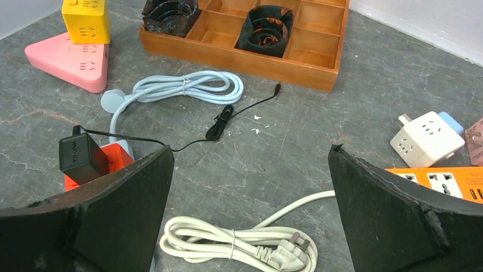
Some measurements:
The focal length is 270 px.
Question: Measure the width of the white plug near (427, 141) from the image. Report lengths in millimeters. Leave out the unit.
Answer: 74

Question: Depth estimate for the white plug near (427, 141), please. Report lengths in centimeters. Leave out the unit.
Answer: 34.7

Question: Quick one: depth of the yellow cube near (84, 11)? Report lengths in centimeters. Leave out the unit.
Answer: 43.2

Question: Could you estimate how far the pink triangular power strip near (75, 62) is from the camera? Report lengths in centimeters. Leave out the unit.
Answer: 44.3

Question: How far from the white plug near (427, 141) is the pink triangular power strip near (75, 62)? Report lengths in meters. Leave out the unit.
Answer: 0.537

